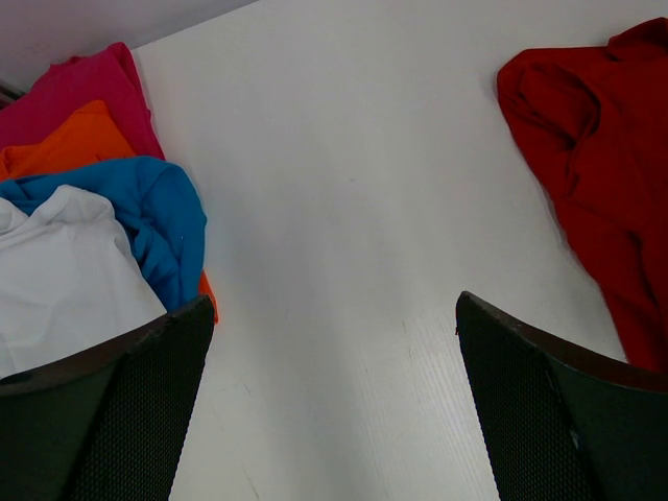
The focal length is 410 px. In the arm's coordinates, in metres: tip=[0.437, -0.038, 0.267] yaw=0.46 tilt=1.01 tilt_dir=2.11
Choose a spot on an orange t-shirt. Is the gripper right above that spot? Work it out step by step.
Orange t-shirt: at (89, 138)
Going straight down, the gripper lands at: (368, 303)
Gap right in the image ≈ -0.272 m
Gap up in the image ≈ 0.164 m
Image right, in the arm's axes = (cos(yaw), sin(yaw)) = (cos(0.46), sin(0.46)) = (0.896, 0.444)
Image up, in the arm's axes = (-sin(yaw), cos(yaw)) = (-0.444, 0.896)
Move = gap right × image right + gap up × image up = -0.272 × (0.896, 0.444) + 0.164 × (-0.444, 0.896) = (-0.317, 0.026) m
Target = tip + move = (0.437, -0.038) + (-0.317, 0.026) = (0.120, -0.012) m
Length of the move = √((-0.317)² + 0.026²) = 0.318 m
Lined up (within 0.02 m)? 0.318 ≥ 0.02, so no
